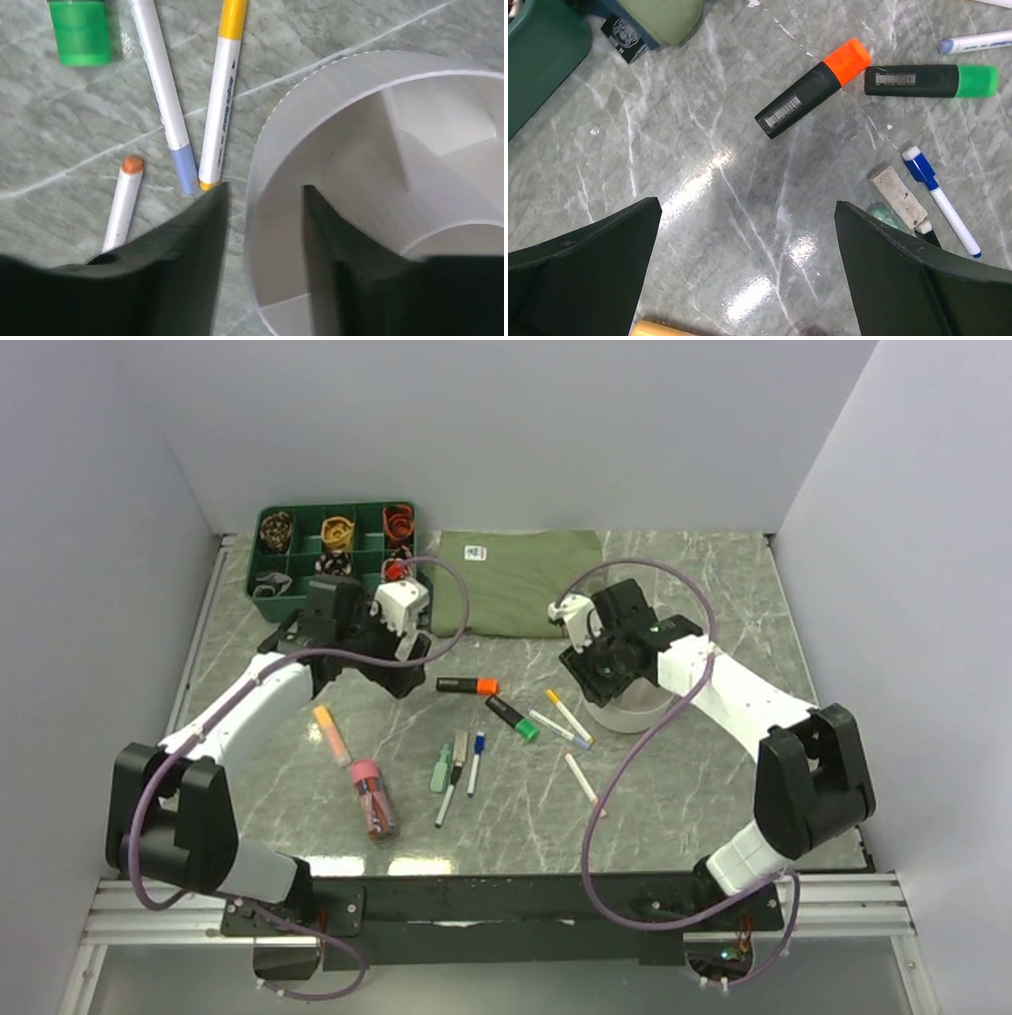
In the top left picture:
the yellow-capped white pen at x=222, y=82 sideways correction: 2.5 cm left
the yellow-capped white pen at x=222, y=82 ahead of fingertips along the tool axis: 7.9 cm
